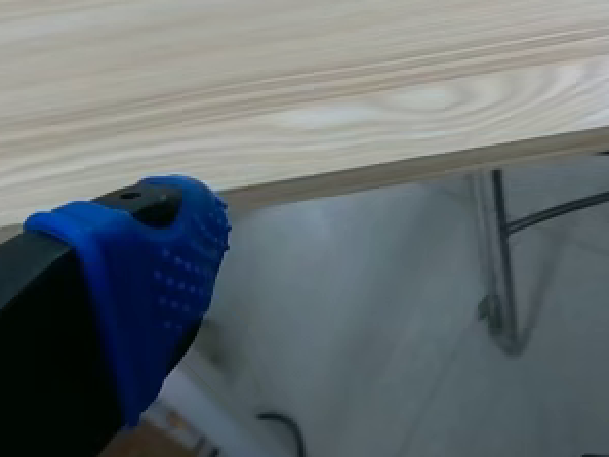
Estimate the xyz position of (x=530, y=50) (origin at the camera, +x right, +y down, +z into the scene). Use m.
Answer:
(0.095, -0.076, 0.330)

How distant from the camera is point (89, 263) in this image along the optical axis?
9.6 centimetres

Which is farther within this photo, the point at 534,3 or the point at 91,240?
the point at 534,3

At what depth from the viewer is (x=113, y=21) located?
1.319 feet

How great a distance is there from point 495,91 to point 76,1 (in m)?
0.218

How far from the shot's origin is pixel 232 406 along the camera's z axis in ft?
2.393

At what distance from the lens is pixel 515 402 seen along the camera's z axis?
0.991 m

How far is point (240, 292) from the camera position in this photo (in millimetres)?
1193

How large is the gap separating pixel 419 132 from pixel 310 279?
0.854 metres

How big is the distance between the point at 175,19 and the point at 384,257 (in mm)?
790

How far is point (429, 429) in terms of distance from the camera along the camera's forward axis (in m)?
1.009

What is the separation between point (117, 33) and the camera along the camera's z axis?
397 mm

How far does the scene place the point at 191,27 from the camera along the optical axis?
1.271ft

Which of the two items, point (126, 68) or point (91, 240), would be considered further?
point (126, 68)

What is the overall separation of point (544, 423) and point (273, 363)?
14.49 inches

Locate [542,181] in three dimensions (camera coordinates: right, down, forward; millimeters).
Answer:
(343, -68, 1133)

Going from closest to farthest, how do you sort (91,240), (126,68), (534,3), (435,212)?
1. (91,240)
2. (534,3)
3. (126,68)
4. (435,212)

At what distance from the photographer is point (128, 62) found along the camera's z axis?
38.4cm

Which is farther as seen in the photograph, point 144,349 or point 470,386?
point 470,386

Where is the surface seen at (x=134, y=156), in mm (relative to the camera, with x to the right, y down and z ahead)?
(-69, -30, 353)

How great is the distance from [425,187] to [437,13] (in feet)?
2.785

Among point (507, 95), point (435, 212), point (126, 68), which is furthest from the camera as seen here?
point (435, 212)

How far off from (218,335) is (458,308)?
336mm
